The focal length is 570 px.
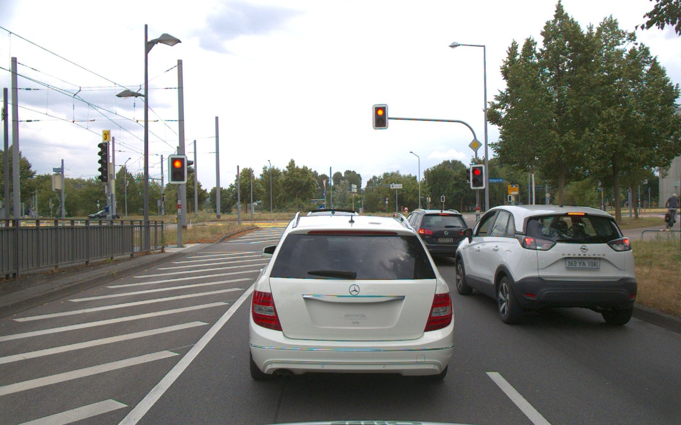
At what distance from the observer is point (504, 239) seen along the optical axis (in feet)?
27.0

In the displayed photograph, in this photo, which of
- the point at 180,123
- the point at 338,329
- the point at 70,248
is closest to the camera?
the point at 338,329

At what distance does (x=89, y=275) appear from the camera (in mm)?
11366

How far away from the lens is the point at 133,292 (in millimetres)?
10284

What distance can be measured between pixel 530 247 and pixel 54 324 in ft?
20.7

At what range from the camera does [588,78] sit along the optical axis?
31.3 meters

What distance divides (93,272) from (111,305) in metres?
3.40

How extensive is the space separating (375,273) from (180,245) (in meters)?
17.4

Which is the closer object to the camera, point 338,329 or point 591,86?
point 338,329

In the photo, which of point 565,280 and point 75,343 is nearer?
point 75,343

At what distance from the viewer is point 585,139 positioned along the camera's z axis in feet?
96.8

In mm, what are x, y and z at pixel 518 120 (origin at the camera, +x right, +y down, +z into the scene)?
(5108, -2512, 17000)

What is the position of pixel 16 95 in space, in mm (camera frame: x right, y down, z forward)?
(-16802, -5520, 29186)

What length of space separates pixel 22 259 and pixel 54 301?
105cm

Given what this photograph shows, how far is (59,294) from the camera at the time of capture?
30.8 ft

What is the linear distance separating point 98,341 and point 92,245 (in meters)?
6.66

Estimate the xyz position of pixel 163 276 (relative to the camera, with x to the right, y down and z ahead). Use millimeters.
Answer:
(-4030, 1411, 12632)

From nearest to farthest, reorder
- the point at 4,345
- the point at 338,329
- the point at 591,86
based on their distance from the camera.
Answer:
1. the point at 338,329
2. the point at 4,345
3. the point at 591,86

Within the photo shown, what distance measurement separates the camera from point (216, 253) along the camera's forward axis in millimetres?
18276

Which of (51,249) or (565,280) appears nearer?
(565,280)

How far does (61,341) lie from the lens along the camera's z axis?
651 cm

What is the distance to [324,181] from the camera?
4364 centimetres

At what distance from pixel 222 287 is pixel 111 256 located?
164 inches
